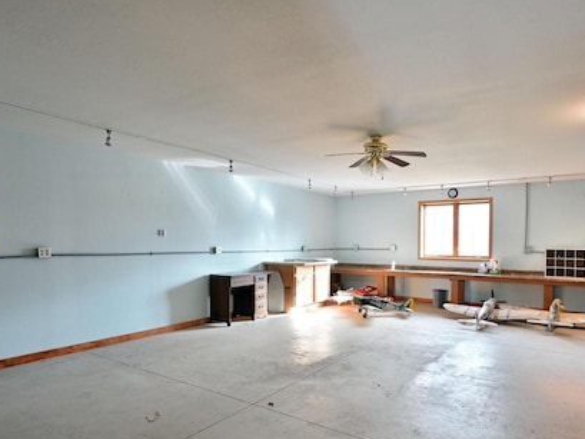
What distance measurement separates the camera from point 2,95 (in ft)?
11.2

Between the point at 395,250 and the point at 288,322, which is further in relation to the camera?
the point at 395,250

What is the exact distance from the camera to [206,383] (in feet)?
11.6

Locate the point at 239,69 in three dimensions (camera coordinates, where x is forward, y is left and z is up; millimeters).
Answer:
(2733, 358, 1062)

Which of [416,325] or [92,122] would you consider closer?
[92,122]

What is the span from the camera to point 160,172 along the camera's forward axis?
5.89 meters

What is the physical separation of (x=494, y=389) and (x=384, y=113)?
2796mm

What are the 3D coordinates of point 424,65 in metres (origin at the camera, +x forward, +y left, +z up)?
(2.50, -0.92, 1.05)

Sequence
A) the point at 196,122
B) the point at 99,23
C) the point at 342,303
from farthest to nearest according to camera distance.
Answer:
the point at 342,303 > the point at 196,122 > the point at 99,23

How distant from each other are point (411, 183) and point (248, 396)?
5573 mm

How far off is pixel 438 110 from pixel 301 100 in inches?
50.4

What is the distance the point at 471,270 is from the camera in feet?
24.4

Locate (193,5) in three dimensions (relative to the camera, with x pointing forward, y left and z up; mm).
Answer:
(2045, 498, 1111)

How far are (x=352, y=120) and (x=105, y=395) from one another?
11.4 feet

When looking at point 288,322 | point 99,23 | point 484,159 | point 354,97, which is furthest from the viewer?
point 288,322

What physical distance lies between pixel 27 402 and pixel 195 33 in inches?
131

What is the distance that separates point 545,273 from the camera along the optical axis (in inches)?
254

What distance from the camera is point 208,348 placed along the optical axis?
15.7 ft

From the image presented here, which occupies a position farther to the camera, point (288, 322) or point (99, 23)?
point (288, 322)

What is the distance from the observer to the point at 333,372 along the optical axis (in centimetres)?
373

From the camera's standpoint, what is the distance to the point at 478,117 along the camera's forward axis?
348 cm

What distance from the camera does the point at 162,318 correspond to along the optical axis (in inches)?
225

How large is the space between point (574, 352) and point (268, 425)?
400cm
